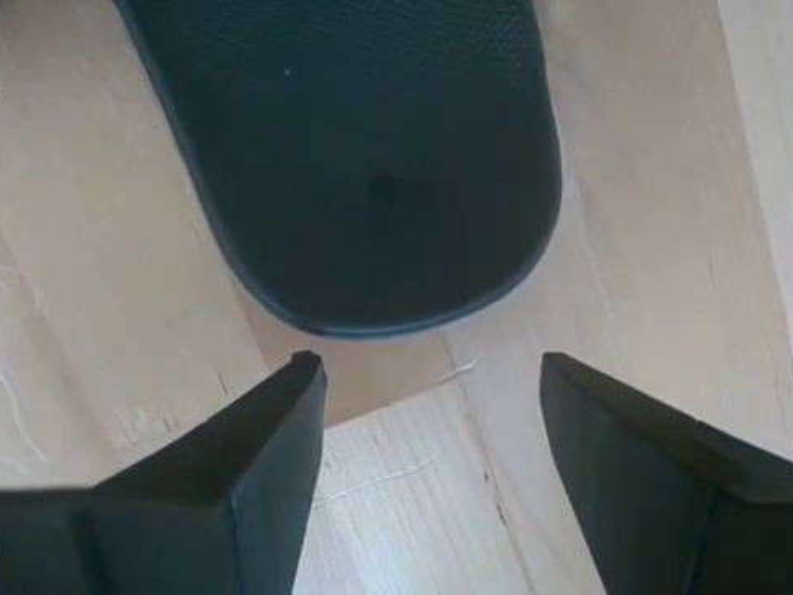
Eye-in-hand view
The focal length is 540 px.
What lateral correction lines the TCP up with the black slide seen at x=359, y=108? Measure in meters.
Left by 0.018 m
By how much should the gripper move forward to bring its tips level with the black slide seen at x=359, y=108? Measure in meters.
Approx. 0.036 m
Camera frame question: should the TCP go up or down to point at the black slide seen at x=359, y=108?
Up
